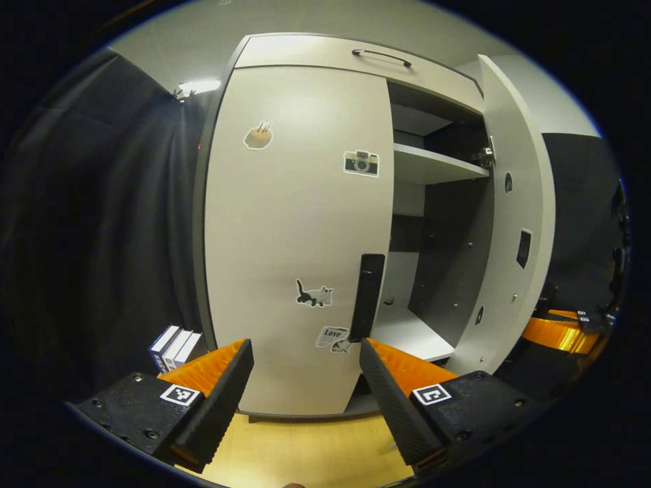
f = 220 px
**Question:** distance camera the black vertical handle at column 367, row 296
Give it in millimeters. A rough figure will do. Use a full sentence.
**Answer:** The black vertical handle at column 367, row 296 appears at a camera distance of 263 mm.

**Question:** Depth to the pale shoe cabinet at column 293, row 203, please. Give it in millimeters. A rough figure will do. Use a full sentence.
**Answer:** The distance between the lens and the pale shoe cabinet at column 293, row 203 is 265 mm.

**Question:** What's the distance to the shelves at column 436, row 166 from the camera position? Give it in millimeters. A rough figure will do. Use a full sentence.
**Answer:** The scene depth at the shelves at column 436, row 166 is 364 mm.

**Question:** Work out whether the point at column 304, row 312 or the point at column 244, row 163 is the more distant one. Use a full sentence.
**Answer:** Depth comparison of the point at column 304, row 312 and the point at column 244, row 163: the farther is the point at column 304, row 312.

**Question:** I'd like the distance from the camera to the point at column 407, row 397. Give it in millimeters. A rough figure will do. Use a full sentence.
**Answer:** The camera is separated from the point at column 407, row 397 by 68 mm.

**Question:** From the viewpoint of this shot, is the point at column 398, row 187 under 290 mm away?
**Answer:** No

